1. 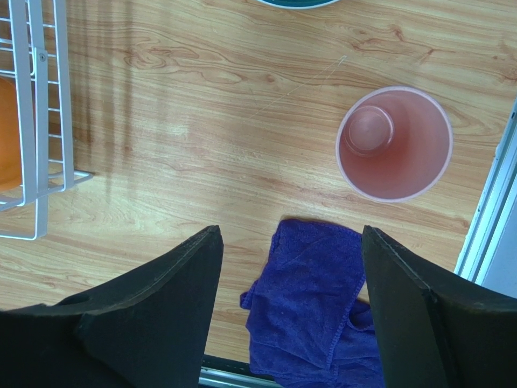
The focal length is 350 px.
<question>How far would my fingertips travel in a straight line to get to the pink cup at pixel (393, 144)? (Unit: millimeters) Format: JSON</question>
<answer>{"value_mm": 260}</answer>
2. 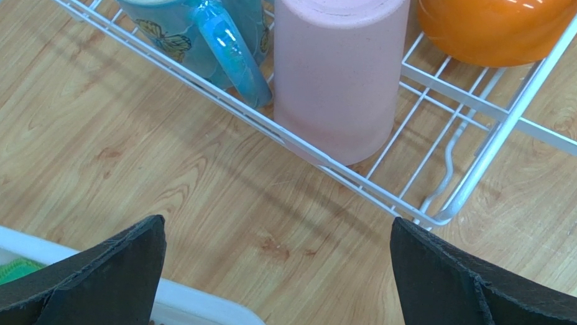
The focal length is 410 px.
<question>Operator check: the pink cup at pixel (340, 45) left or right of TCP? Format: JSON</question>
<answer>{"value": "right"}</answer>
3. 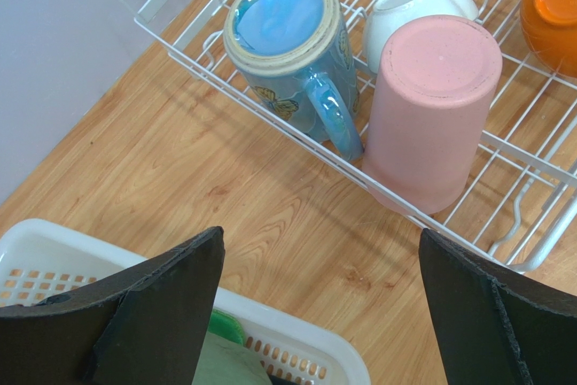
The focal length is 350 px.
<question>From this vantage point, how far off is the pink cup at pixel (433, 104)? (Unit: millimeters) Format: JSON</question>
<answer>{"value_mm": 172}</answer>
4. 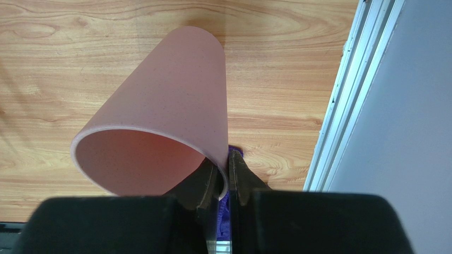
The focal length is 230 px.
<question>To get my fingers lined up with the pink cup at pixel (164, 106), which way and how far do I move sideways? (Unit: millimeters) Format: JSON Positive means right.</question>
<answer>{"right_mm": -27}</answer>
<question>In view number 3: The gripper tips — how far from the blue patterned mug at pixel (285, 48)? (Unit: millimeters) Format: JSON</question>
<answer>{"value_mm": 136}</answer>
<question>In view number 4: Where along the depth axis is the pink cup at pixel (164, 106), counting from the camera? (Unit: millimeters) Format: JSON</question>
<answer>{"value_mm": 108}</answer>
